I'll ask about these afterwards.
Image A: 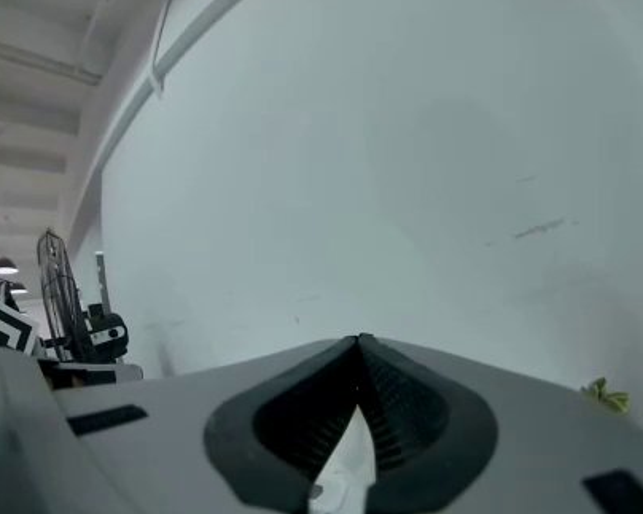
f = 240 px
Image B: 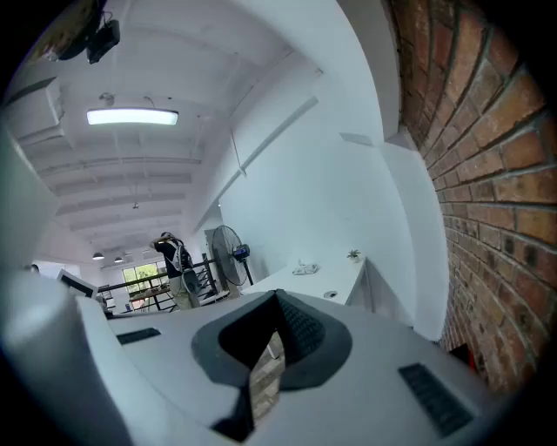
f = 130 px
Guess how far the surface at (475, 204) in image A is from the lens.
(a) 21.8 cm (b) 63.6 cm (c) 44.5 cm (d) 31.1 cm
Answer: d
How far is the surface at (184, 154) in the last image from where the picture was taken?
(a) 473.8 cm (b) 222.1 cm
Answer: b
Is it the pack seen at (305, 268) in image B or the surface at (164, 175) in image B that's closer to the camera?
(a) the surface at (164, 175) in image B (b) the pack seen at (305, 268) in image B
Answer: b
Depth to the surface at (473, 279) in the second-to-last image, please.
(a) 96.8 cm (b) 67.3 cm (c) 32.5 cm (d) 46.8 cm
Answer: c
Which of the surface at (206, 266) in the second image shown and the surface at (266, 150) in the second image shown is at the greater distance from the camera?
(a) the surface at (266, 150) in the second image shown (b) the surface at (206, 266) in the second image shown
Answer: b
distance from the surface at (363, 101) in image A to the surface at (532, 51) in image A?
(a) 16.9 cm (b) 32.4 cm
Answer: b
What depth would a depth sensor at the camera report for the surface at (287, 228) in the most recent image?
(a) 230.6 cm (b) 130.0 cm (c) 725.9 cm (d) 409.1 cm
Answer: b
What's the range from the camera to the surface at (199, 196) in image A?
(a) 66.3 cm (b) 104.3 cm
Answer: a
